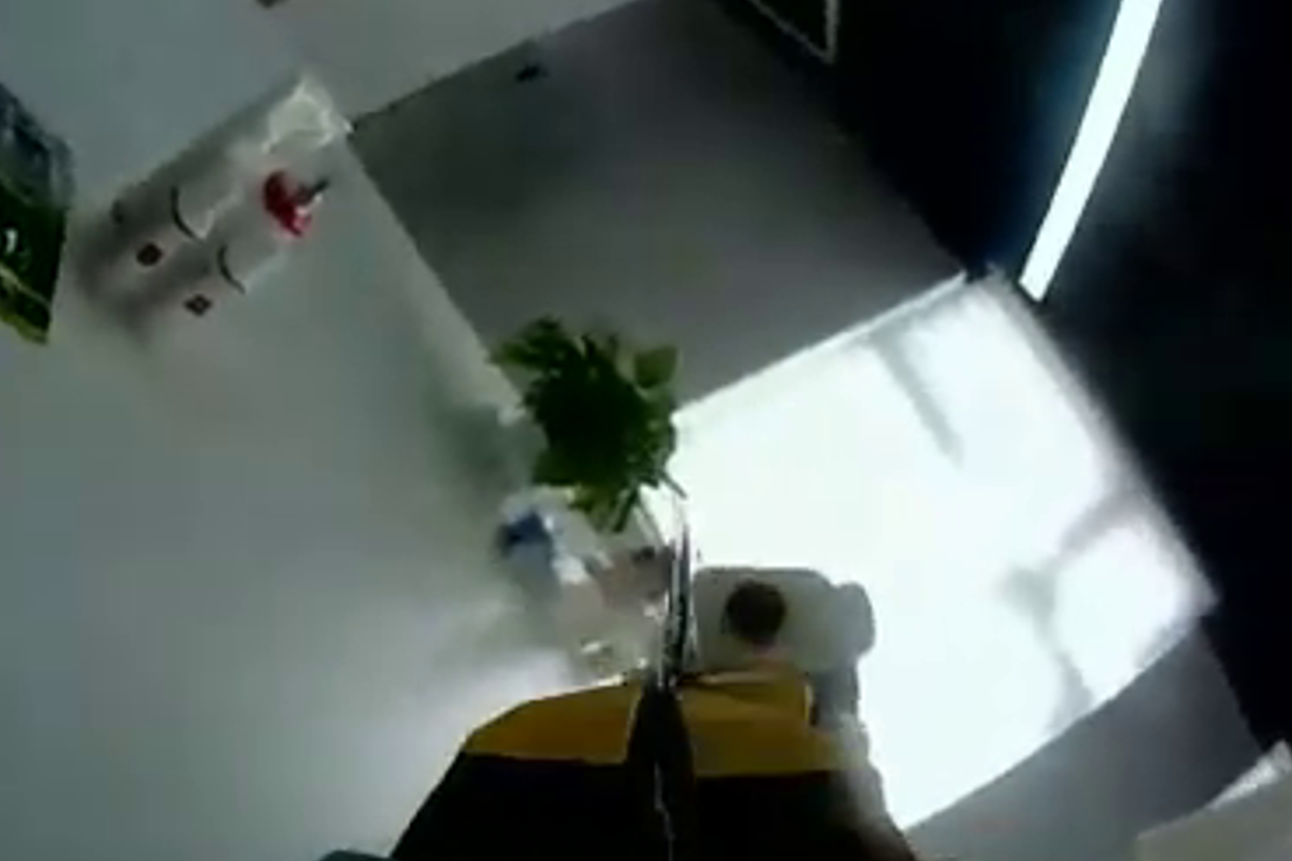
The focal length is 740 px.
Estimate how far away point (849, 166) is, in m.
3.175
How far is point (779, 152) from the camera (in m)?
3.226
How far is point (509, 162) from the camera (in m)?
3.278
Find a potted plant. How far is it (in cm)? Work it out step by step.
Position in the image: (596, 400)
Edges: (582, 511), (589, 330)
Span in pixels = √((589 − 582)² + (511 − 330)²) = 181 px
Real span ≈ 30.7 cm
Depth = focal length × real span ÷ span in pixels = 740 × 30.7 ÷ 181 = 125.5 cm
